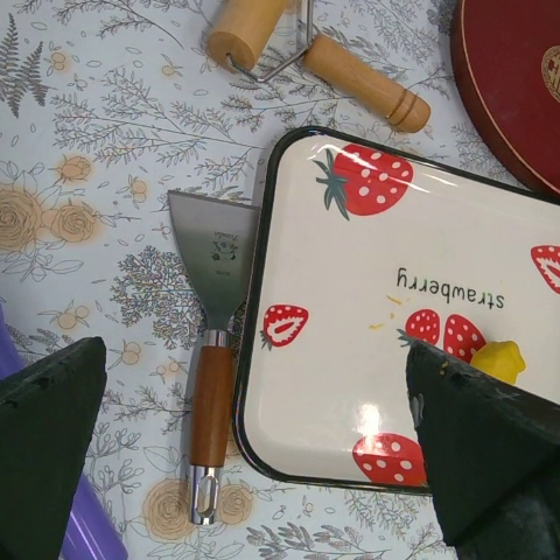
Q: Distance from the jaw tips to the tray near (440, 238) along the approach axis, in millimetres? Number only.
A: 224
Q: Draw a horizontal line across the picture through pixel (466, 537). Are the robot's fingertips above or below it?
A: above
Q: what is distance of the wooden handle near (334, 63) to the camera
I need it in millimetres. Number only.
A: 399
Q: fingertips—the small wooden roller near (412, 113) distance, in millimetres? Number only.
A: 334
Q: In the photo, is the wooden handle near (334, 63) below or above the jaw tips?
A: above
